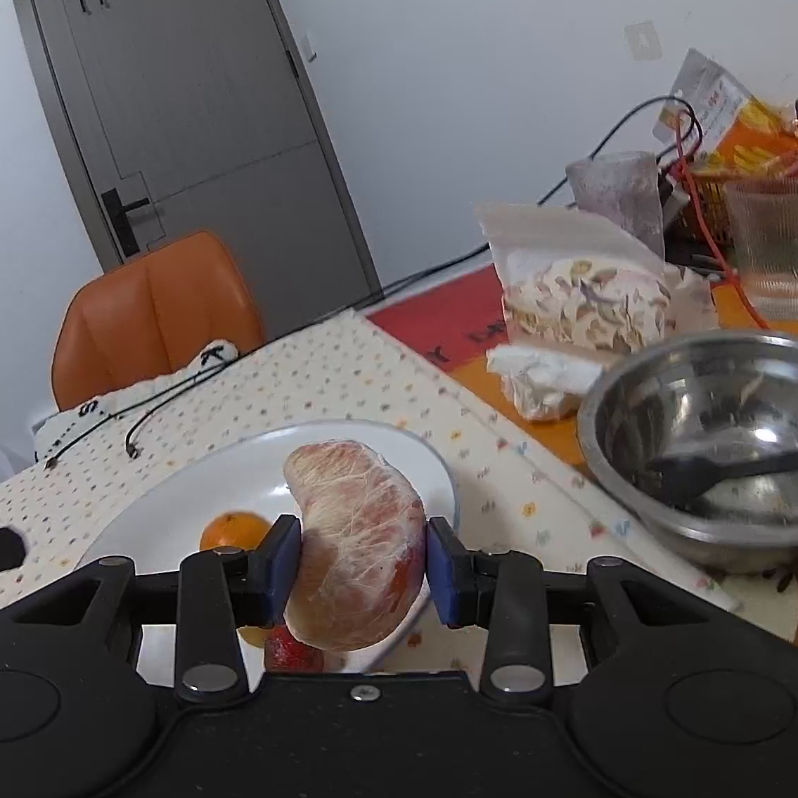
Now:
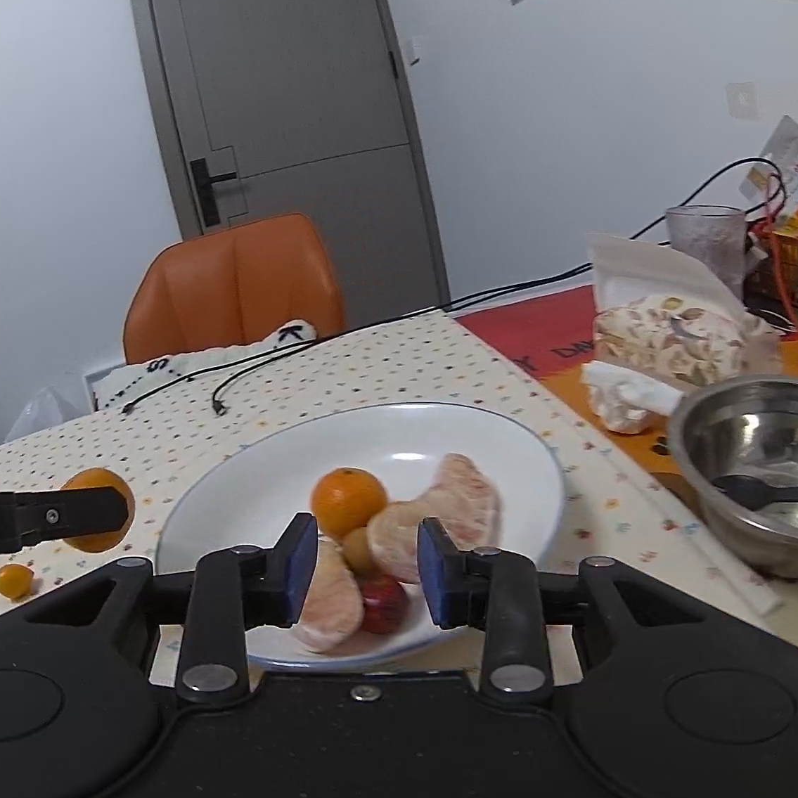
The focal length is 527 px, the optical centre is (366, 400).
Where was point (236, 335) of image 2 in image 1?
[162, 365]
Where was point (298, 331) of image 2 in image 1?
[219, 352]
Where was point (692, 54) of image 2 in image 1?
[586, 3]
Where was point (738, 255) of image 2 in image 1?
[653, 202]
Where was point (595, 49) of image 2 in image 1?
[486, 15]
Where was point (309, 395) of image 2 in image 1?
[216, 424]
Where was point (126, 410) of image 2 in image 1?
[49, 464]
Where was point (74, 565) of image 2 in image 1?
hidden
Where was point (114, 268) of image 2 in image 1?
[42, 313]
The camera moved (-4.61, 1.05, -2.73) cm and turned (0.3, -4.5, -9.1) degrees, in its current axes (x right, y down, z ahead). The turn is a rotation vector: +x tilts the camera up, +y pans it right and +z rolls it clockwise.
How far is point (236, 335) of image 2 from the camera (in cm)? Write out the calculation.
Same point in image 1: (162, 365)
Lens distortion: too large to triangulate
Depth ≈ 105.4 cm
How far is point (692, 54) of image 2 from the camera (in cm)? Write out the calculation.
Same point in image 1: (586, 3)
Lens distortion: too large to triangulate
Depth ≈ 55.8 cm
